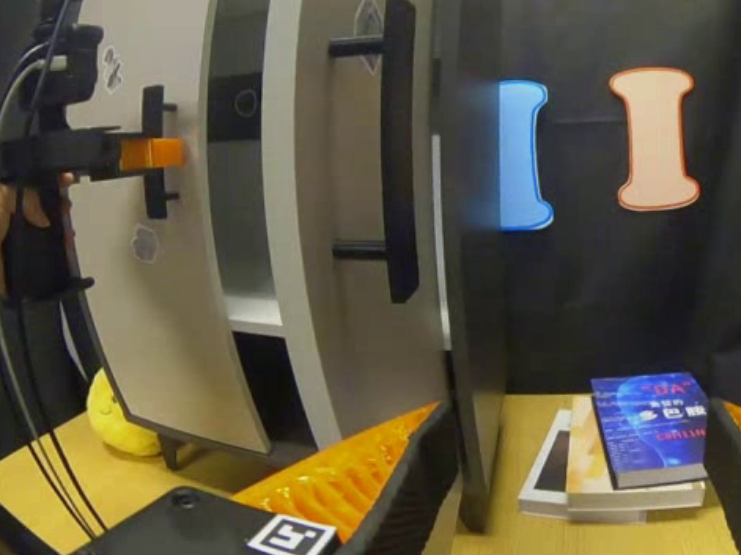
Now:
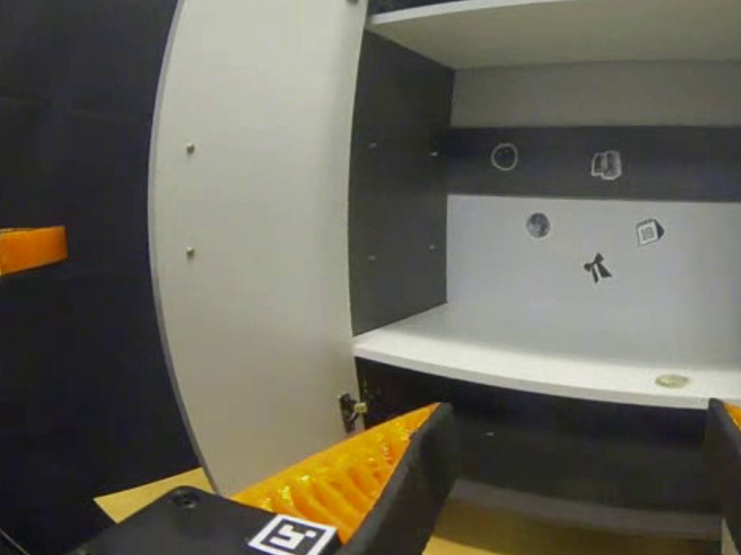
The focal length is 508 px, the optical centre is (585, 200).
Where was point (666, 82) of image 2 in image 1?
hidden
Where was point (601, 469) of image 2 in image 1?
hidden
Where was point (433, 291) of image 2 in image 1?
hidden
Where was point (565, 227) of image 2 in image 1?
hidden
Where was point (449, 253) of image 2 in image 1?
hidden
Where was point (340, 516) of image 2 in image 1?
on the gripper
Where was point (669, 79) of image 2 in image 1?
hidden
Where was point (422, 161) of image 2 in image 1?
hidden
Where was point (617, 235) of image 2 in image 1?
hidden
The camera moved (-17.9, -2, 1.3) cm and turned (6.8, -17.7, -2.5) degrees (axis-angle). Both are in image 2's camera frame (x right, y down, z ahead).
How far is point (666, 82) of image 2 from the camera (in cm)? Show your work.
In image 1: hidden, so can't triangulate
Depth by eye ≈ 75.3 cm
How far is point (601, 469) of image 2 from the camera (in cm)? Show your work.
In image 1: hidden, so can't triangulate
Depth by eye ≈ 55.4 cm
